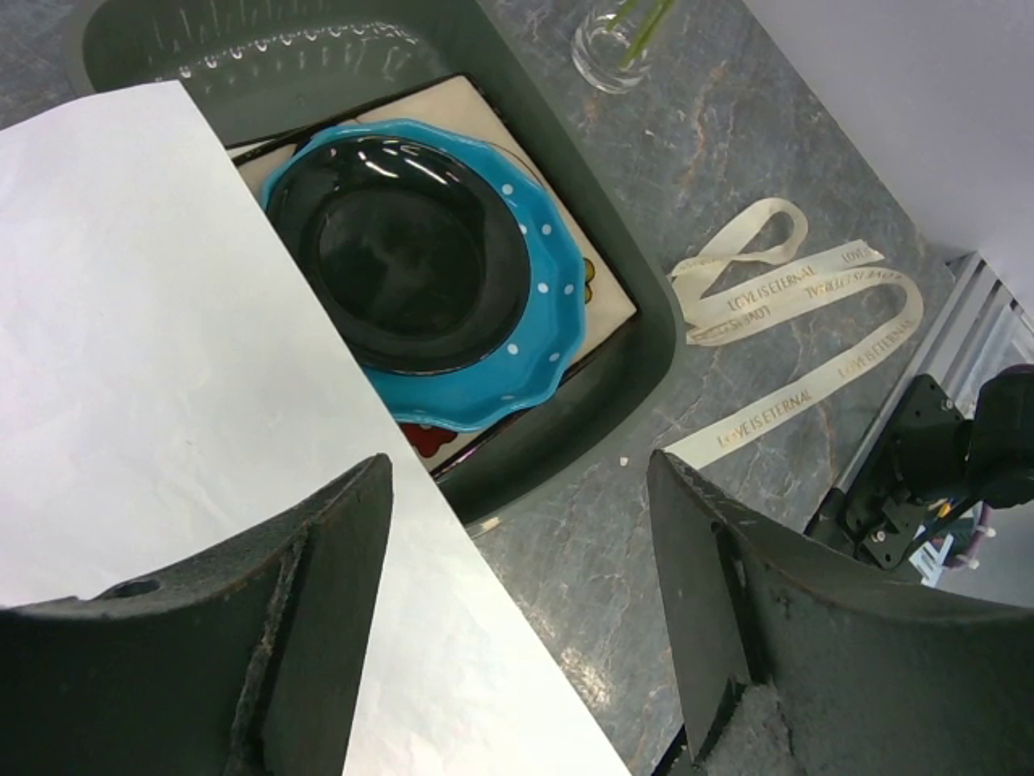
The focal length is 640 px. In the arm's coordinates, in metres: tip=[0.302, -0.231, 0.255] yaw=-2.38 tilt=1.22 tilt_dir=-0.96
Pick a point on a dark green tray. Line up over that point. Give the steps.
Dark green tray: at (267, 65)
Spot straight below the gripper: (365, 545)
Error right in the picture: about -0.088 m
Error up in the picture: about 0.302 m
Picture right, in the arm's axes = (cos(yaw), sin(yaw)) = (cos(-2.38), sin(-2.38)) = (-0.724, -0.690)
Picture up, in the arm's axes = (-sin(yaw), cos(yaw)) = (0.690, -0.724)
Move = error right * picture right + error up * picture up = -0.088 * (-0.724, -0.690) + 0.302 * (0.690, -0.724) = (0.272, -0.158) m
Goal = tip + move = (0.302, -0.231) + (0.272, -0.158) = (0.574, -0.389) m
Distance to move = sqrt(0.272^2 + (-0.158)^2) = 0.315 m
Lined up to begin with (within 0.02 m)? 0.315 >= 0.02, so no
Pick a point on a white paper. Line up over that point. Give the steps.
White paper: at (184, 395)
Spot straight below the gripper: (365, 545)
Error right in the picture: about -0.097 m
Error up in the picture: about 0.062 m
Picture right, in the arm's axes = (cos(yaw), sin(yaw)) = (cos(-2.38), sin(-2.38)) = (-0.724, -0.690)
Picture up, in the arm's axes = (-sin(yaw), cos(yaw)) = (0.690, -0.724)
Move = error right * picture right + error up * picture up = -0.097 * (-0.724, -0.690) + 0.062 * (0.690, -0.724) = (0.113, 0.022) m
Goal = tip + move = (0.302, -0.231) + (0.113, 0.022) = (0.415, -0.209) m
Distance to move = sqrt(0.113^2 + 0.022^2) = 0.115 m
Lined up to begin with (within 0.02 m)? 0.115 >= 0.02, so no
